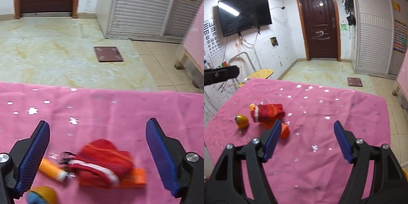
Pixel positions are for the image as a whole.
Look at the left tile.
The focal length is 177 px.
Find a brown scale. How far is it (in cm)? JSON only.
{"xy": [108, 54], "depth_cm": 179.9}
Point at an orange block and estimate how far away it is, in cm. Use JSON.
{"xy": [137, 180], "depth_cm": 20.1}
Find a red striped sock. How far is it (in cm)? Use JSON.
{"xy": [104, 162], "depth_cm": 20.1}
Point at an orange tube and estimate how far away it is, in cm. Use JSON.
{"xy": [51, 167], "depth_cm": 21.1}
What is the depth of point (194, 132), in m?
0.297
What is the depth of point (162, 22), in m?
2.002
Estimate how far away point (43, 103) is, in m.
0.304
